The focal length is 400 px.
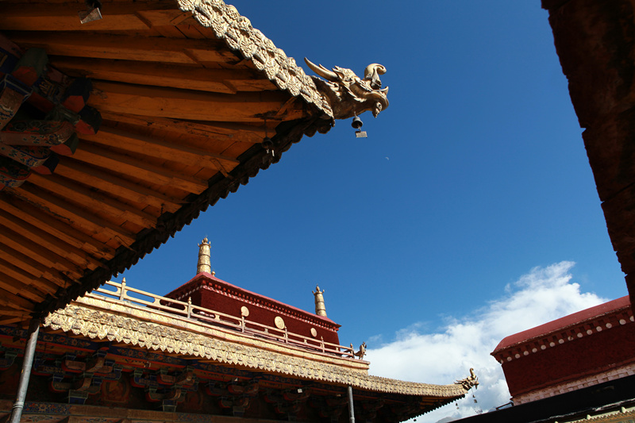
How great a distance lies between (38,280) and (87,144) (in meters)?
2.24

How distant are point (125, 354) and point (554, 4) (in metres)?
7.78

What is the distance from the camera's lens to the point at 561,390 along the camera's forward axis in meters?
14.6

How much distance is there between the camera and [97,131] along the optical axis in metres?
2.95

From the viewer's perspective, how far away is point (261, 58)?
8.74 feet

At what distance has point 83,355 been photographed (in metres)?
6.66

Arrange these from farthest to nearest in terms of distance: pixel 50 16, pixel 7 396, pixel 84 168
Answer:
pixel 7 396, pixel 84 168, pixel 50 16

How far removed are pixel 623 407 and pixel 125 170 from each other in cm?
1106

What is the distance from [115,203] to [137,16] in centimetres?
198

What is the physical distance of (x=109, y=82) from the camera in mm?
2818

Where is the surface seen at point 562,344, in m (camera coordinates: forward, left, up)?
(15.00, -9.08, -4.92)

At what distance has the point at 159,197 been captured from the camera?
363cm

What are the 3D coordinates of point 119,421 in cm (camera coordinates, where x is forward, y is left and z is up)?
(709, 347, -369)

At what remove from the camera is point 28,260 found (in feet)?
14.0

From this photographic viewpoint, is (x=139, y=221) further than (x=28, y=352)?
No

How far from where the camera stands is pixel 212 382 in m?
8.60

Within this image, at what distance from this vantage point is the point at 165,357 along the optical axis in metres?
7.55

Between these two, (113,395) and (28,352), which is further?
(113,395)

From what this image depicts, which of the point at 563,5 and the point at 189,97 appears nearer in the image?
the point at 563,5

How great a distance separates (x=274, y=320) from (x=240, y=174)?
510 inches

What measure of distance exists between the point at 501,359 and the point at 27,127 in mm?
17883

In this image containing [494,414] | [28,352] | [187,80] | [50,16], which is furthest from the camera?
[494,414]

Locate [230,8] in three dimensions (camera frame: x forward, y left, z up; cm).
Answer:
(259, 56, 130)
